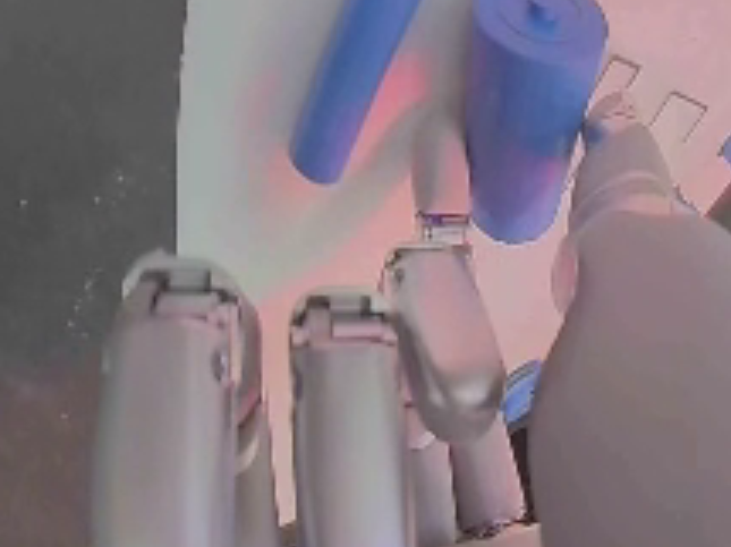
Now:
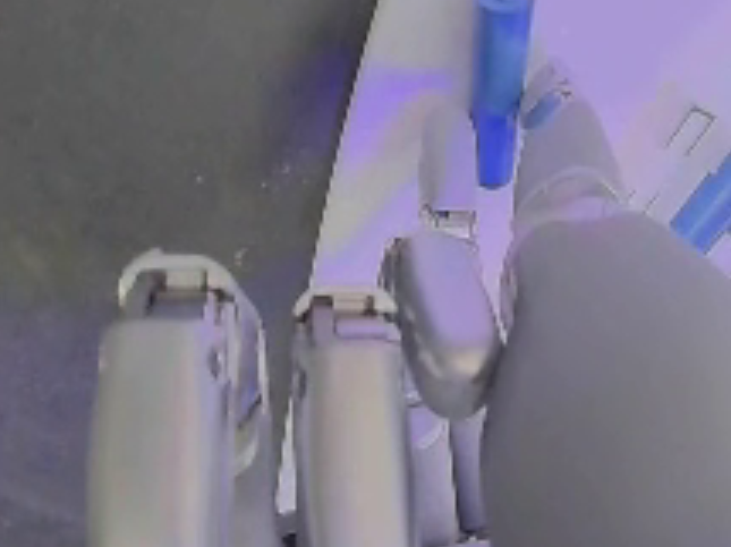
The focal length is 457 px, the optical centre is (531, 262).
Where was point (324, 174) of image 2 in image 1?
[174, 174]
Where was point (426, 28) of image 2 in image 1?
out of view
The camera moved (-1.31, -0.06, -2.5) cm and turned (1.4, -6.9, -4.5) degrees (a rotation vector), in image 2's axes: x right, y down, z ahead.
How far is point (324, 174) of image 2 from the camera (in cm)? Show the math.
Same point in image 1: (174, 174)
Lens distortion: too large to triangulate
Estimated depth: about 12.8 cm
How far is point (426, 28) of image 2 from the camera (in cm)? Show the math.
Same point in image 1: out of view, so can't triangulate
Estimated depth: about 10.7 cm
